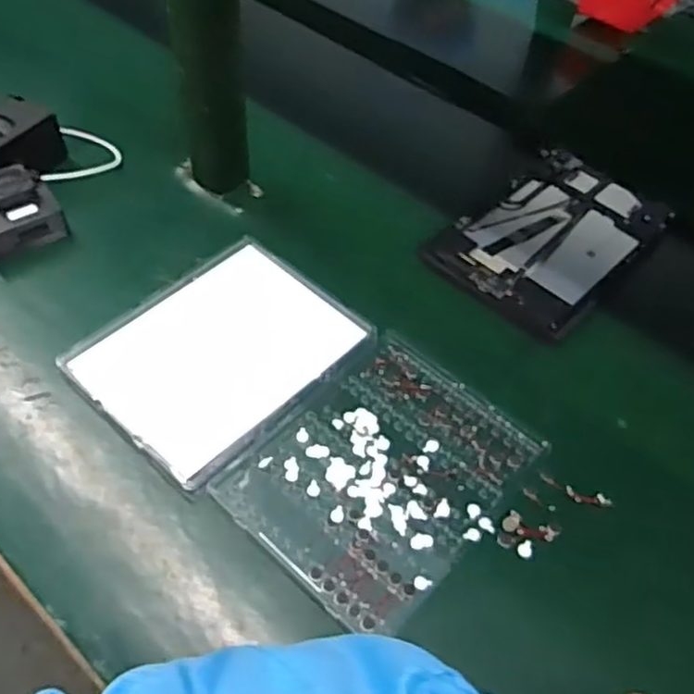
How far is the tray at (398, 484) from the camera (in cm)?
52.0
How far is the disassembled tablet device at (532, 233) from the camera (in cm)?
69.2
